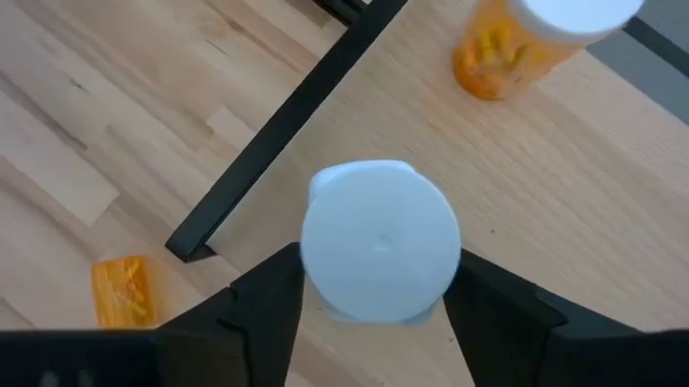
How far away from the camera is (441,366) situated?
308 mm

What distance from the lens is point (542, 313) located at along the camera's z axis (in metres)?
0.062

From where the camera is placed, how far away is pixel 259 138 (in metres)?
0.139

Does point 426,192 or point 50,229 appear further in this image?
point 50,229

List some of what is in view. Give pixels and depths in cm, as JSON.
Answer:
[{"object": "white-capped bottle", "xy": [379, 251], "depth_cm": 8.1}]

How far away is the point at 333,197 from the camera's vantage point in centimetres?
8.2

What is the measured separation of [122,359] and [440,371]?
1.066 feet

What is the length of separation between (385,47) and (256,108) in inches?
7.00

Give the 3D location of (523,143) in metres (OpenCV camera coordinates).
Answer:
(0.093, -0.027, 0.178)

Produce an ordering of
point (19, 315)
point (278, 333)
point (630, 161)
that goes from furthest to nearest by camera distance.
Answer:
point (19, 315) → point (630, 161) → point (278, 333)

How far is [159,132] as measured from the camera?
1.055ft

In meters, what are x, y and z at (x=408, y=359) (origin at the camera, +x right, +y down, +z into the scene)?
(0.059, 0.145, 0.307)

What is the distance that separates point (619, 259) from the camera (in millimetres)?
171

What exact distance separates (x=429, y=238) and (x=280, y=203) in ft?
0.328

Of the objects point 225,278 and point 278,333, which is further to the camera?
point 225,278

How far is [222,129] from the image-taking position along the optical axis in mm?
323

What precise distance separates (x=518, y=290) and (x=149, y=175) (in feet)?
1.073

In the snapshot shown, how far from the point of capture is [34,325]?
11.91 inches
